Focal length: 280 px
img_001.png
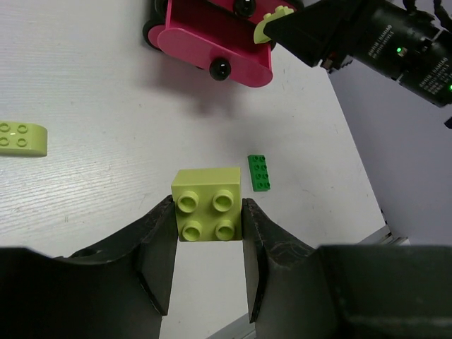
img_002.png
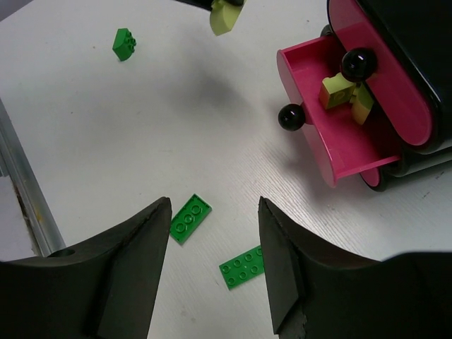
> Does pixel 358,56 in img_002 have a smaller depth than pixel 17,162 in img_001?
Yes.
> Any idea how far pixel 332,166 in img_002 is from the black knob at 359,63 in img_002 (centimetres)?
9.5 cm.
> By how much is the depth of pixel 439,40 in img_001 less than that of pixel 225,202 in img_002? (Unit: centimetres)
14.0 cm.
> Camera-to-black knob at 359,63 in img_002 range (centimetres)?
24.5 cm.
